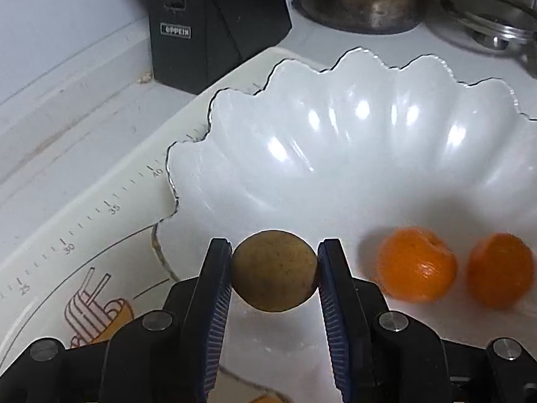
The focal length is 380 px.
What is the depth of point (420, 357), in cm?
6.2
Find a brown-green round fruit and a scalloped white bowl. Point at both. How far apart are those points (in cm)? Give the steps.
Brown-green round fruit: pixel (273, 267), depth ≈ 10.7 cm
Scalloped white bowl: pixel (359, 149), depth ≈ 30.1 cm
Difference across the image ≈ 7.7 cm
Depth difference = 30.1 - 10.7 = 19.4 cm
Distance = √(difference across the image² + depth difference²) = √(7.7² + 19.4²) = 20.9 cm
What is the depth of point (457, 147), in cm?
28.9
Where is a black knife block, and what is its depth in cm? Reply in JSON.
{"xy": [232, 12], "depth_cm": 36.3}
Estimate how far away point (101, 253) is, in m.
0.255
